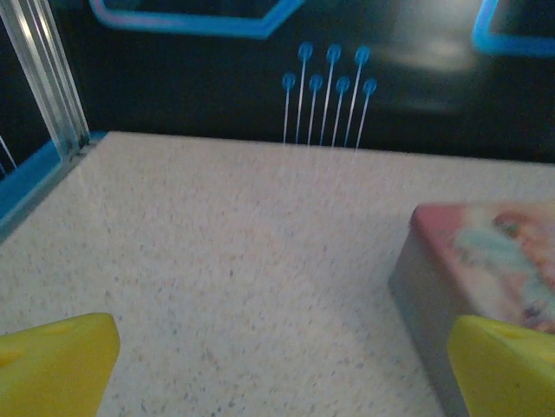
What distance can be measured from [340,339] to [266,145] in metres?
0.310

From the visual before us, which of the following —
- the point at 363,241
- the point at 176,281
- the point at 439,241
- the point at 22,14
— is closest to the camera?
the point at 439,241

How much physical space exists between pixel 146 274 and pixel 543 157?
0.591 metres

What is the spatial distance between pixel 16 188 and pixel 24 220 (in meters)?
0.087

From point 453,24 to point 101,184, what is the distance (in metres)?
0.474

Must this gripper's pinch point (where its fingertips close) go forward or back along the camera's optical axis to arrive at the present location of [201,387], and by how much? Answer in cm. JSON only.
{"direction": "forward", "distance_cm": 13.4}

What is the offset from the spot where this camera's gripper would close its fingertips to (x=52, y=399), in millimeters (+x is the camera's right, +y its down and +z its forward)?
(-48, 5, -24)

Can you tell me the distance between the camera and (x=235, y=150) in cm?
47.9

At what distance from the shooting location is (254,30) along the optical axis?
43.2 centimetres

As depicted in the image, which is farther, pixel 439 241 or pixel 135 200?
pixel 135 200

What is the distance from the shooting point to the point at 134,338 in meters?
0.253

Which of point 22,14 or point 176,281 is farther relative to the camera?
point 22,14

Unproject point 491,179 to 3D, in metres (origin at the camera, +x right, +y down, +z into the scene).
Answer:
(0.289, -0.039, 0.452)

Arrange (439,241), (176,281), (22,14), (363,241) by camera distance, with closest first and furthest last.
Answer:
(439,241), (176,281), (363,241), (22,14)

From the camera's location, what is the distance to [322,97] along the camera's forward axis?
47.9 cm

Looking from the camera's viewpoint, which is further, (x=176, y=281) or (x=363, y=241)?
(x=363, y=241)

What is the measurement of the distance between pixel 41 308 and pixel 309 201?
274 mm

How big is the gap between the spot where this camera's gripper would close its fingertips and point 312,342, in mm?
180

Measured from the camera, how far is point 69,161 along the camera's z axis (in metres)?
0.462

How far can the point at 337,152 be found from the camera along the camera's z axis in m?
0.489

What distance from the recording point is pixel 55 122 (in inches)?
18.93

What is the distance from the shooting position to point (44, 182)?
0.413 metres

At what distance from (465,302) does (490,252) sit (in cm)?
4.7

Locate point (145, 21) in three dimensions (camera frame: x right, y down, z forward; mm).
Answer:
(-171, -240, 431)

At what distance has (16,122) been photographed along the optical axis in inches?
16.89

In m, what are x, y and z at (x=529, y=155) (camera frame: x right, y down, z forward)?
(0.392, -0.081, 0.519)

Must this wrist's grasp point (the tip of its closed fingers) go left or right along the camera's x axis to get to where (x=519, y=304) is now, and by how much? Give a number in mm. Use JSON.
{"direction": "right", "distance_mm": 135}
